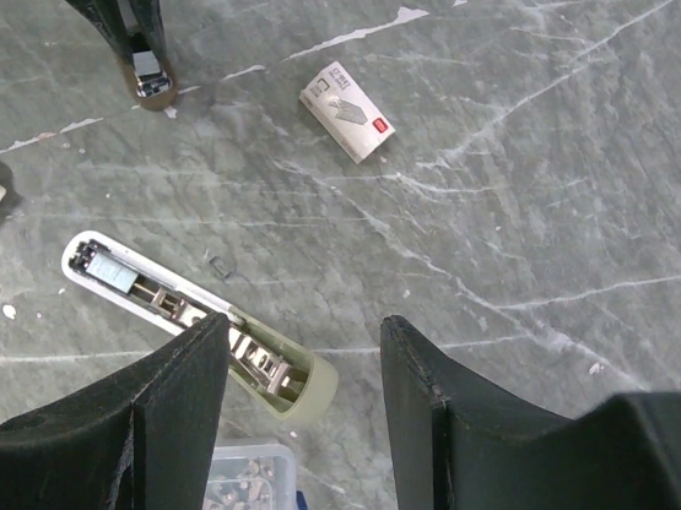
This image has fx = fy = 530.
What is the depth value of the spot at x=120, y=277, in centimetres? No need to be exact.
~27cm.
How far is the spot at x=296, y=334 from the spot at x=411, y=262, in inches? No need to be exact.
~3in.
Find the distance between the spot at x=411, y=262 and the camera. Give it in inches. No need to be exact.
~13in.
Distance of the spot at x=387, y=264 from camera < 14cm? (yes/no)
No.
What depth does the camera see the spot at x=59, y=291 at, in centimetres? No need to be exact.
~29cm.
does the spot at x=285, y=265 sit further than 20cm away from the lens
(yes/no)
Yes.
